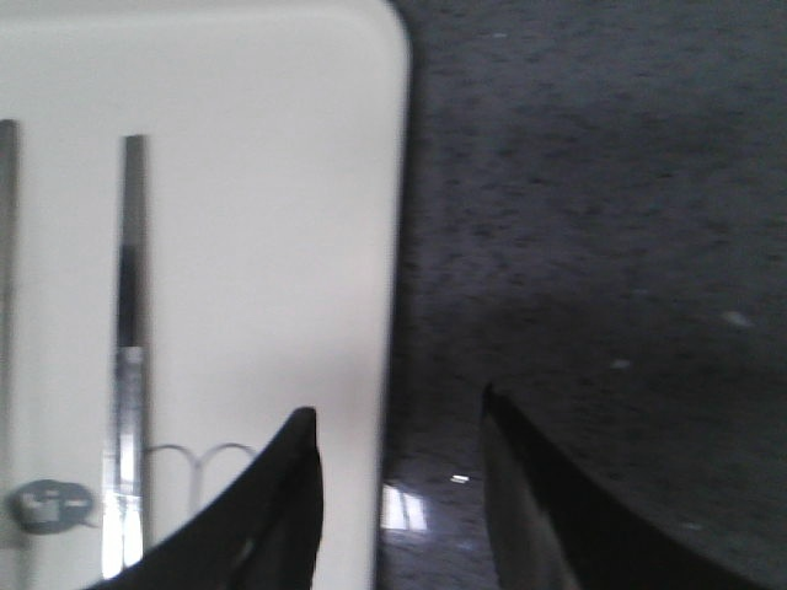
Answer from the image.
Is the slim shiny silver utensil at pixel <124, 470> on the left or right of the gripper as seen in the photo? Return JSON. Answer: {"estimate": "left"}
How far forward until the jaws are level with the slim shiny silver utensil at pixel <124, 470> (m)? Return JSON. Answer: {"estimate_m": 0.073}
